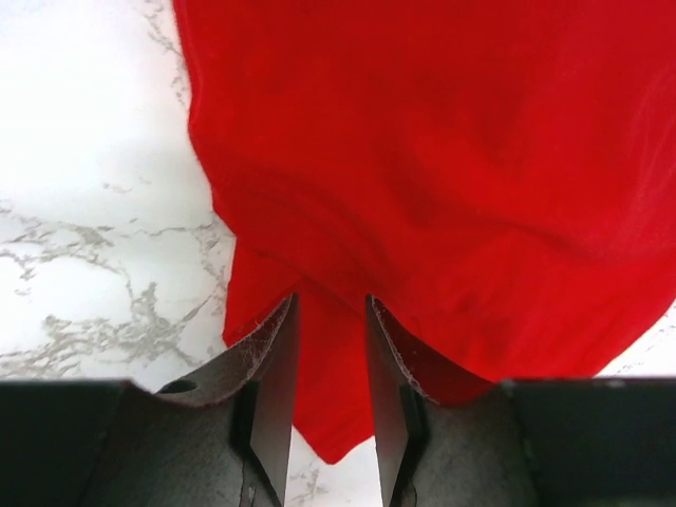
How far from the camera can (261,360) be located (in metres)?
0.092

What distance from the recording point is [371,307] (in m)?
0.137

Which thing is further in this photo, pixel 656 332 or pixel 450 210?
pixel 656 332

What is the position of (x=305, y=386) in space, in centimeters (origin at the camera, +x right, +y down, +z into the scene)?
(-1.4, 6.1, 19.1)

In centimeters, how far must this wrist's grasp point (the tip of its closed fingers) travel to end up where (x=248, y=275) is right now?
3.7

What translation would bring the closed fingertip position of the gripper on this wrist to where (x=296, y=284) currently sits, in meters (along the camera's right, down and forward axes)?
(-0.014, -0.008, 0.019)

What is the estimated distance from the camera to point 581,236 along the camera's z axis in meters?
0.178

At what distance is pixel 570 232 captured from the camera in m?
0.177

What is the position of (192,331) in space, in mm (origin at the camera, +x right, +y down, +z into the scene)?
(-57, 31, 164)

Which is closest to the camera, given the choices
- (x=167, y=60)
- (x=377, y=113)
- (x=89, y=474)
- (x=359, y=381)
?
(x=89, y=474)

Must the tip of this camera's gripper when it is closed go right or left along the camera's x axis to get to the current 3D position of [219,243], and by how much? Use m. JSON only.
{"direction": "left", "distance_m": 0.042}

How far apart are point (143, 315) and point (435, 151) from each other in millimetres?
125

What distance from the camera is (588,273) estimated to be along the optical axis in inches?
7.82

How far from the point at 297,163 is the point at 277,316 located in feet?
0.171

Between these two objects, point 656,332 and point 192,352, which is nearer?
point 192,352

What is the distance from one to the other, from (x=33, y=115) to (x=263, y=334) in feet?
0.299

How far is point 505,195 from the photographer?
163 millimetres

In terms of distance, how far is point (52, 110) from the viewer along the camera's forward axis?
0.387 ft

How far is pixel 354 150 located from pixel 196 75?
57 mm

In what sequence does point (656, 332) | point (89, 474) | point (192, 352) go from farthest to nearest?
point (656, 332) → point (192, 352) → point (89, 474)

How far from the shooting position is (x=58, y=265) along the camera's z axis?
0.136 m

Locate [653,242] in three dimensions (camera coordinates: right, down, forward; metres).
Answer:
(0.156, -0.006, 0.200)

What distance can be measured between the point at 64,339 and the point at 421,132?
0.488 ft

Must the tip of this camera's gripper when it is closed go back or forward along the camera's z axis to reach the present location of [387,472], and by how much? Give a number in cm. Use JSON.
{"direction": "back", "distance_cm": 5.3}

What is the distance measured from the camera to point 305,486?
0.760ft

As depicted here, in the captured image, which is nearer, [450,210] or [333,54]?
[333,54]

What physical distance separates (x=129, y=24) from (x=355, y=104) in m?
0.072
